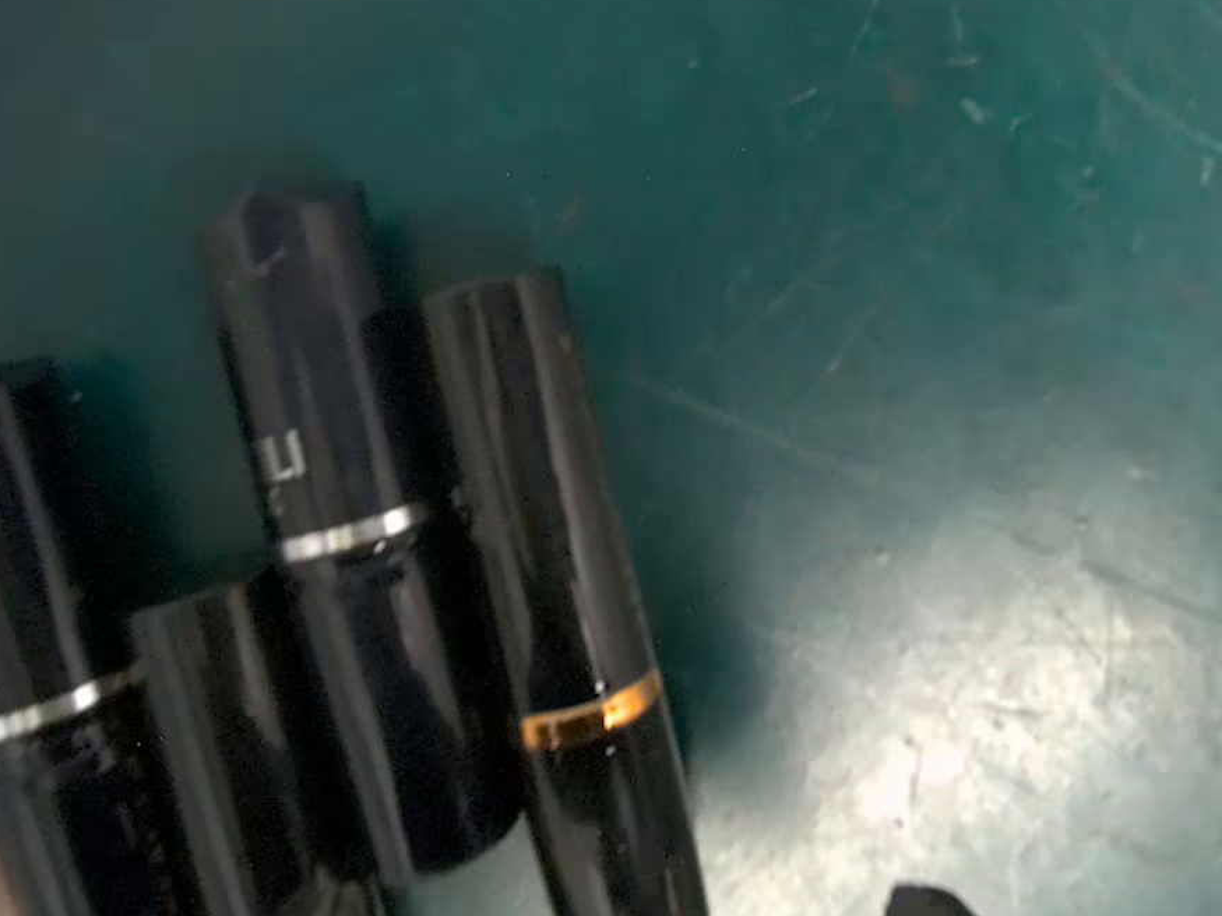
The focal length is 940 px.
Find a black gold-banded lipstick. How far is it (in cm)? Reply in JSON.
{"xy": [590, 701], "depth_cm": 10.8}
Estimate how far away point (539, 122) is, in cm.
12.0
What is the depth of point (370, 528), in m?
0.11
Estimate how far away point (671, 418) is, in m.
0.12
